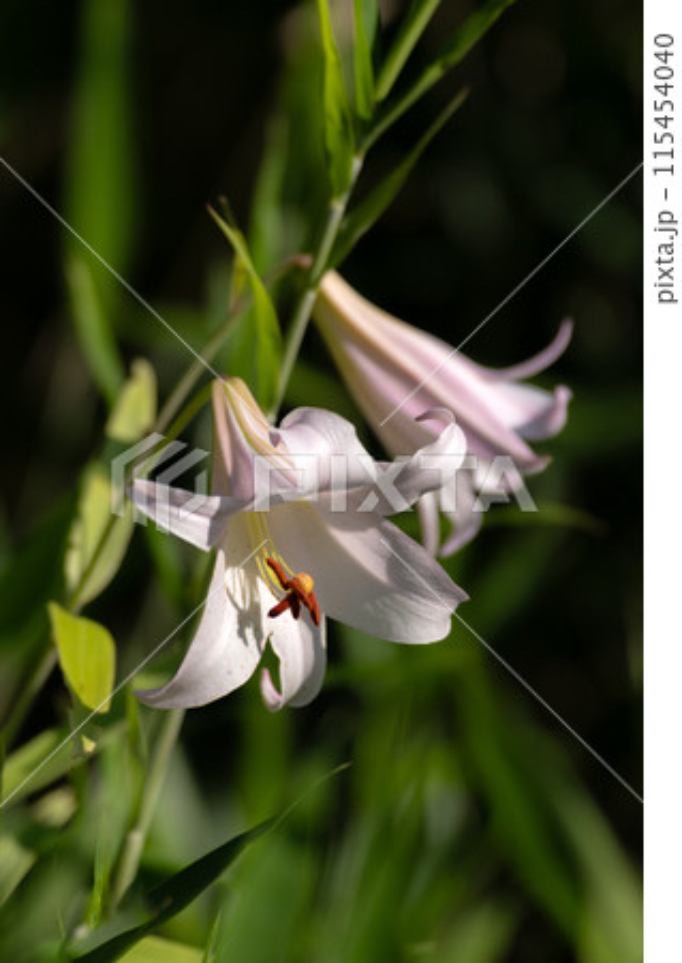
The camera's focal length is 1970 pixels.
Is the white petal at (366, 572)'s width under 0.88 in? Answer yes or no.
no

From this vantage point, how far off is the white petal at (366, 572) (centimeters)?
69.3 cm

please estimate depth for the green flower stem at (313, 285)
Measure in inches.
26.9 in

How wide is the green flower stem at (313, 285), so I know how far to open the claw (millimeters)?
4 mm

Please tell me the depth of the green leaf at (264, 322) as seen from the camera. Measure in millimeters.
673 mm

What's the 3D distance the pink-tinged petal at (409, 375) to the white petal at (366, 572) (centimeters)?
9.3 cm

